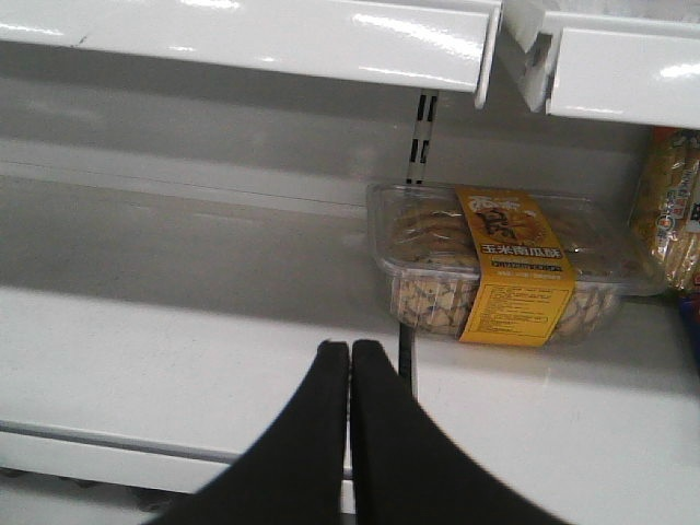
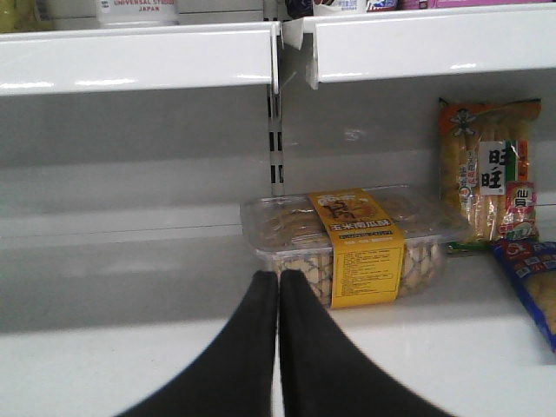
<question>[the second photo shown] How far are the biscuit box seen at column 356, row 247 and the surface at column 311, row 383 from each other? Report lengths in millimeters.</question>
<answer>379 mm</answer>
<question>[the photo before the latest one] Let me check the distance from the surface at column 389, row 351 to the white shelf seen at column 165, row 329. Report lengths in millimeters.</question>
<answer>195 mm</answer>
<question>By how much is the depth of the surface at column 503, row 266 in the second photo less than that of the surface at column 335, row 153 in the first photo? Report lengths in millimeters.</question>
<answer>95 mm</answer>
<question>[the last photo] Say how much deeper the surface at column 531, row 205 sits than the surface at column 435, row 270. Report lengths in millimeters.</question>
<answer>90 mm</answer>
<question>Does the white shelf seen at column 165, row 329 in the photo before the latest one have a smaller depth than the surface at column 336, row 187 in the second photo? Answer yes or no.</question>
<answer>yes</answer>
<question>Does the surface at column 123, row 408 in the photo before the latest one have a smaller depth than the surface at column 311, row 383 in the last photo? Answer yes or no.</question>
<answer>no</answer>
